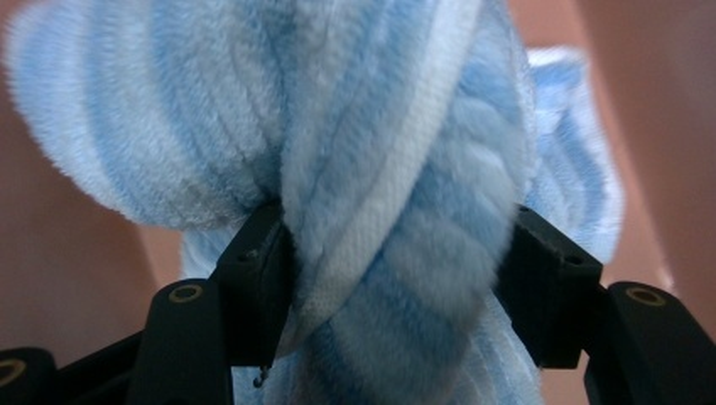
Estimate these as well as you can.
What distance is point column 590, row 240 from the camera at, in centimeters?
11.9 cm

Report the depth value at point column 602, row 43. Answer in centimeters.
13.1 cm

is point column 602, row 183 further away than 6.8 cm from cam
yes

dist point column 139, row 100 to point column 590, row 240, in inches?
5.3 in

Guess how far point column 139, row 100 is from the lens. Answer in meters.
0.083 m

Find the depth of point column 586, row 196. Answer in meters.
0.120 m

